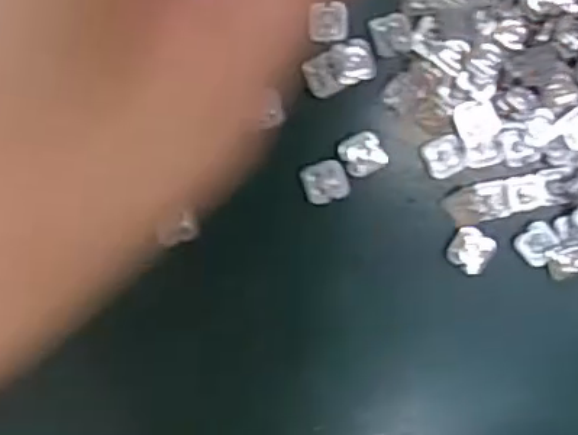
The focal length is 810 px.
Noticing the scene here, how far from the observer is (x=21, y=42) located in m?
0.081

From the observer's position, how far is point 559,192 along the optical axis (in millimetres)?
213

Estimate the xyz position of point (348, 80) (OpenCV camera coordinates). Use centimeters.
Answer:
(1.5, -3.6, 20.8)

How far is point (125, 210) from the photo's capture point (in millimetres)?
102

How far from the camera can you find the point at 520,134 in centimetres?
21.2

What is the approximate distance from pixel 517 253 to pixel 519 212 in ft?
0.036

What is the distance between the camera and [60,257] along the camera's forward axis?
10.1 cm

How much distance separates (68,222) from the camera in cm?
9.8

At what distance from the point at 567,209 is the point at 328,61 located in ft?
0.248

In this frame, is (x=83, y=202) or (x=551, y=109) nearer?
(x=83, y=202)

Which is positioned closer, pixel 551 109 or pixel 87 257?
pixel 87 257

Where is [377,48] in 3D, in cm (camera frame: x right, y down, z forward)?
(2.3, -4.4, 20.8)

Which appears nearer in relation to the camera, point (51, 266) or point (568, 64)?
point (51, 266)

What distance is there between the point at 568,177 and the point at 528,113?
0.021m

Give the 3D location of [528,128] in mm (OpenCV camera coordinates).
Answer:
(64, -24, 212)

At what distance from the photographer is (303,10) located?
0.373 ft

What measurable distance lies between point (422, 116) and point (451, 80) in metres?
0.012

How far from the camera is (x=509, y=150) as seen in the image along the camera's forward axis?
214mm

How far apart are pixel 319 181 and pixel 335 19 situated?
0.042m

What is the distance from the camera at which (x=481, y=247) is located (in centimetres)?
21.4
